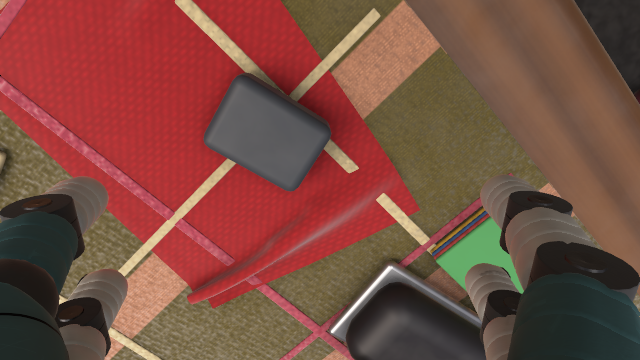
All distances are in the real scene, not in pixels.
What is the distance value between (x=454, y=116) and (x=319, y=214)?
137 millimetres

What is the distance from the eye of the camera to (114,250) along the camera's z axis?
325 millimetres

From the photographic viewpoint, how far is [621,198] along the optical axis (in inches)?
13.06

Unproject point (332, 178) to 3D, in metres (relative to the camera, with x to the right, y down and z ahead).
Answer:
(0.011, -0.001, 0.309)

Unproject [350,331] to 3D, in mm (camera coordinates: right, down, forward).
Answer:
(28, 139, 334)

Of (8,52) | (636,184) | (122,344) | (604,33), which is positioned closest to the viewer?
(8,52)

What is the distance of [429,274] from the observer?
0.35 meters

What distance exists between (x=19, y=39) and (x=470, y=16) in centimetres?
32.9

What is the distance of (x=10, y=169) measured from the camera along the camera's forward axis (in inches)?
11.60

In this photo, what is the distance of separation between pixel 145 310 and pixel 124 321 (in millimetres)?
25

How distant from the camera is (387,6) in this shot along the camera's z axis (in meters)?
0.27

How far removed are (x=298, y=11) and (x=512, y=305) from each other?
0.23 m

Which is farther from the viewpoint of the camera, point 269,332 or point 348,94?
point 269,332

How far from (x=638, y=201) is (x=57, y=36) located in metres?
0.50

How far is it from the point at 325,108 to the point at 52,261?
0.754 feet

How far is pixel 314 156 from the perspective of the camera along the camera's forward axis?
10.49 inches

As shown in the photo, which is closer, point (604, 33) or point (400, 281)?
point (400, 281)

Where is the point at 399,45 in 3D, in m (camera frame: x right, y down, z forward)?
(0.060, -0.102, 0.275)

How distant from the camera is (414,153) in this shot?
30.5 centimetres

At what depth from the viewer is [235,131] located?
256 millimetres

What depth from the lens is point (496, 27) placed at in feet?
0.90

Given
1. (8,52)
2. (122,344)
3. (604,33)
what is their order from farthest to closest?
(604,33), (122,344), (8,52)

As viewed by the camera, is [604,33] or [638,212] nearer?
[638,212]
